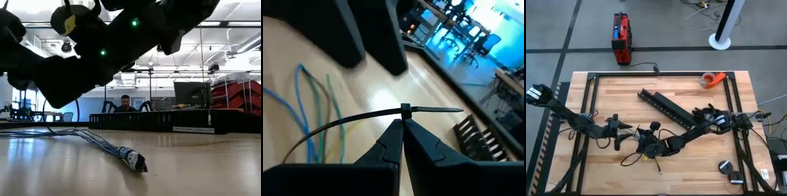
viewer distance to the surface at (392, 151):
7 centimetres.
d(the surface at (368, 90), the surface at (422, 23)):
316 centimetres.
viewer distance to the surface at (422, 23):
311 centimetres.
